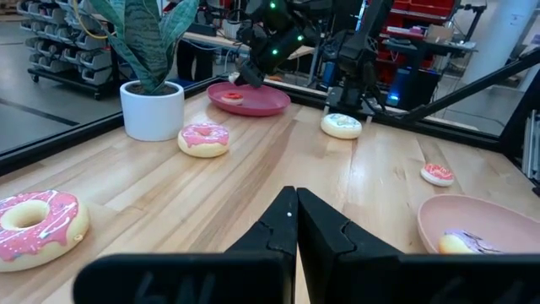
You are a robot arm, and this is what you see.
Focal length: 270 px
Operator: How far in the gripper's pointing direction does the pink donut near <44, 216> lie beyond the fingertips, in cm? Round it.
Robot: 12
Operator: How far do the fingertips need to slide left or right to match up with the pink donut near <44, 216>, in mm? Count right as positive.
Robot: -218
